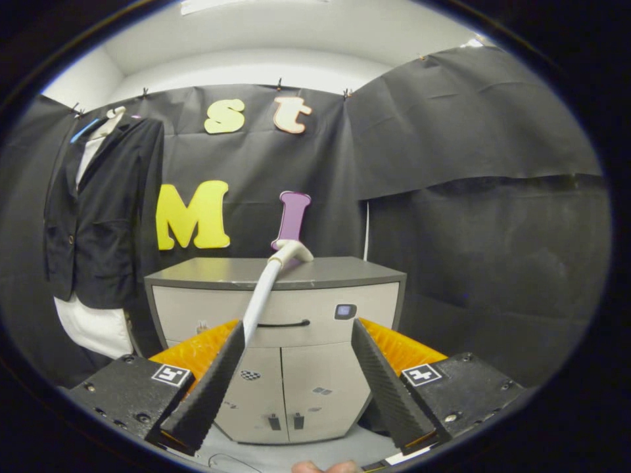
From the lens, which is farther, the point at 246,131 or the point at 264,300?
the point at 246,131

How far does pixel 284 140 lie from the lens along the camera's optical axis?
897 millimetres

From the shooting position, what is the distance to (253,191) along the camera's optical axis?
34.38 inches

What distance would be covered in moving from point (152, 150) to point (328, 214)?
807mm

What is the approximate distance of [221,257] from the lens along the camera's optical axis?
82.4 cm

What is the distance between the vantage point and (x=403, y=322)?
74.0 centimetres

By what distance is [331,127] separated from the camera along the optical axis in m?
0.969

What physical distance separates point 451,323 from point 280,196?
908 mm

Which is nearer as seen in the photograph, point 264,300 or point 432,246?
point 264,300

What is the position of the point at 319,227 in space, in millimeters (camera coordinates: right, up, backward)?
(21, 49, -1022)

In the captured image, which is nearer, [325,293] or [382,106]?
[325,293]

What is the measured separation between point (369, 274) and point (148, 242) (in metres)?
0.518

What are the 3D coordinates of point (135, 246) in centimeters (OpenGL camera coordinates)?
(-42.9, -2.6, -36.8)

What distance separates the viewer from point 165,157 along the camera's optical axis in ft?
2.286

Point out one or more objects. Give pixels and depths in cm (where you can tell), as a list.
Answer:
- square black-and-white marker (170, 375): 5.2 cm
- white shirt (94, 324)
- dark jacket (94, 217)
- black cloth wall (486, 263)
- small dark panel (344, 311): 39.5 cm
- cabinet (276, 315): 36.7 cm

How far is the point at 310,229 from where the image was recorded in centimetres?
101.5

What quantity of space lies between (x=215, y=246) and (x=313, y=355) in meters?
0.639

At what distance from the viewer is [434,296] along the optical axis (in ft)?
2.059
